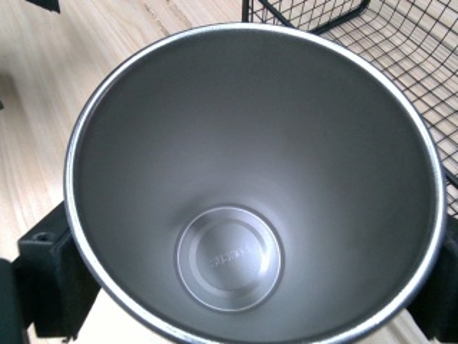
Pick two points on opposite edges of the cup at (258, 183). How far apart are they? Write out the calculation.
Physical size ≈ 7.3 cm
Edges: (65, 183), (444, 183)
Size in the image = 444 - 65 = 379 px
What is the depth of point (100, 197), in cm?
7.3
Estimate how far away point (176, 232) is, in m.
0.123
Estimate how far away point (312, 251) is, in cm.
9.9
